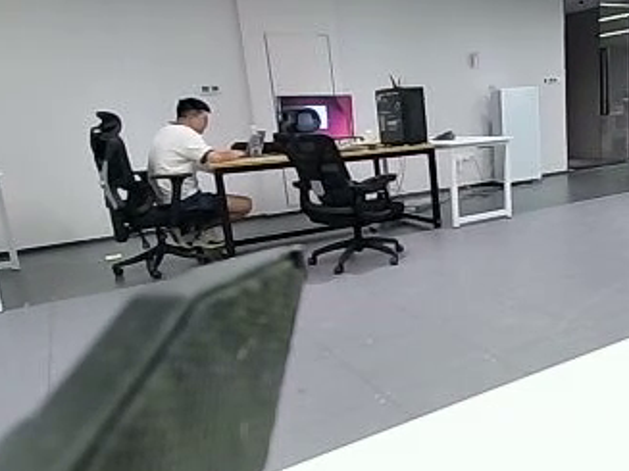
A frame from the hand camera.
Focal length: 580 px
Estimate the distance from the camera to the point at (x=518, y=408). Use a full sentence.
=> In this image, the depth of the point at (x=518, y=408) is roughly 49.5cm.
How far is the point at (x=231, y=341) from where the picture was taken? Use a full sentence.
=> The camera is separated from the point at (x=231, y=341) by 7.9cm.
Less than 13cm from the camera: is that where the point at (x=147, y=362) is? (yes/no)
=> Yes
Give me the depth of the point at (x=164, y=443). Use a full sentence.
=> Seen from the camera, the point at (x=164, y=443) lies at a depth of 6.7cm.
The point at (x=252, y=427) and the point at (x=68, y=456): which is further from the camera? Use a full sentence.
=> Of the point at (x=252, y=427) and the point at (x=68, y=456), the one with the larger depth is the point at (x=252, y=427).
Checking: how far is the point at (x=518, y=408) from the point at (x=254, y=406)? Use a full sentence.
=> The point at (x=518, y=408) and the point at (x=254, y=406) are 47.1cm apart.
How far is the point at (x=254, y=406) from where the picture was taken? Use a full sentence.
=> The point at (x=254, y=406) is at a depth of 8.4cm.
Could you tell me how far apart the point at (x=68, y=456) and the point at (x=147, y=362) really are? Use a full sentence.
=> Measured in 3D, the distance from the point at (x=68, y=456) to the point at (x=147, y=362) is 1.1cm.
